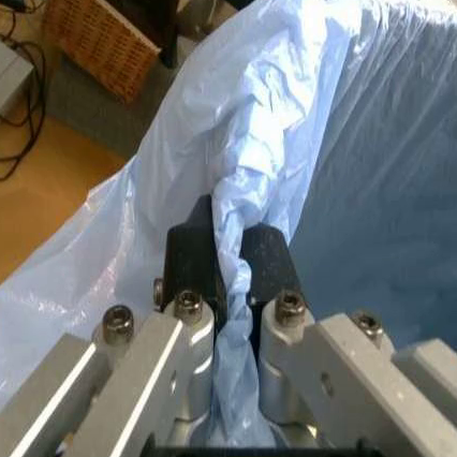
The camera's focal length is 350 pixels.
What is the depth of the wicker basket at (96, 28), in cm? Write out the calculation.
True size ~ 16.7 cm
Endpoints: (70, 58), (114, 9)
Apparent size = sqrt((114 - 70)**2 + (58 - 9)**2) = 66 px
Depth = focal length * true size / apparent size = 350 * 16.7 / 66 = 88.6 cm
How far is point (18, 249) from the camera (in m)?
0.781
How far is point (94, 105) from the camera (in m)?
0.958
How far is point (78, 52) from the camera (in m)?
0.917
